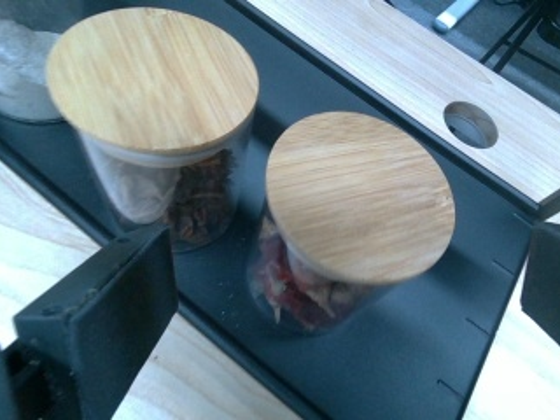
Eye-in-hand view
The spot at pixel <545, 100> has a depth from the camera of 50.4 in.
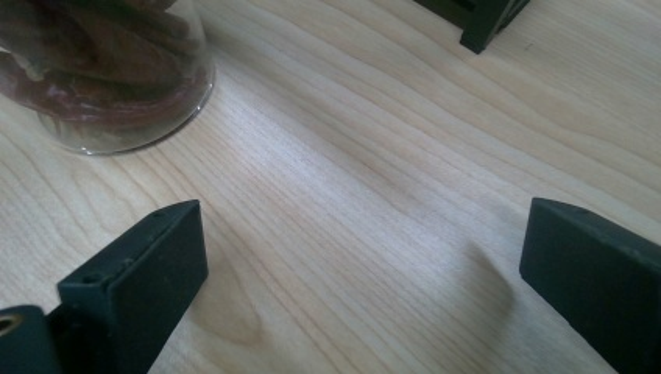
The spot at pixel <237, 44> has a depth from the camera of 5.3 in.
